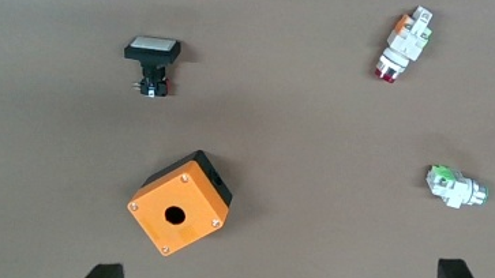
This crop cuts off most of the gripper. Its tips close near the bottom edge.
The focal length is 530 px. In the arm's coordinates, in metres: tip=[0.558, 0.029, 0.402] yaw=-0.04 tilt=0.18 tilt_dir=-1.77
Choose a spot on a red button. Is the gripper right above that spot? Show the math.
Red button: pixel (404, 42)
Where the gripper would land: (318, 32)
Offset right in the image ≈ 0.085 m
Offset up in the image ≈ -0.006 m
Image right, in the arm's axes = (cos(yaw), sin(yaw)) = (cos(-0.04), sin(-0.04)) = (0.999, -0.040)
Image up, in the arm's axes = (-sin(yaw), cos(yaw)) = (0.040, 0.999)
Move = offset right × image right + offset up × image up = 0.085 × (0.999, -0.040) + (-0.006) × (0.040, 0.999) = (0.085, -0.009) m
Target = tip + move = (0.558, 0.029) + (0.085, -0.009) = (0.643, 0.020) m
Length of the move = √(0.085² + (-0.009)²) = 0.085 m
Lined up (within 0.02 m)? 0.085 ≥ 0.02, so no
